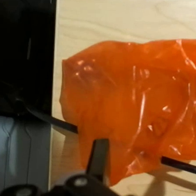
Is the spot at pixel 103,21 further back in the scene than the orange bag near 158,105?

Yes.

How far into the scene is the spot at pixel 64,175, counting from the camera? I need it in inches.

11.5 inches.

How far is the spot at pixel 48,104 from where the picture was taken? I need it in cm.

85.3 centimeters.

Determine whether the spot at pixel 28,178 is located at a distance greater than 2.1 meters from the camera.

No.

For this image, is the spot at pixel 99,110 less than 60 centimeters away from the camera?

Yes.

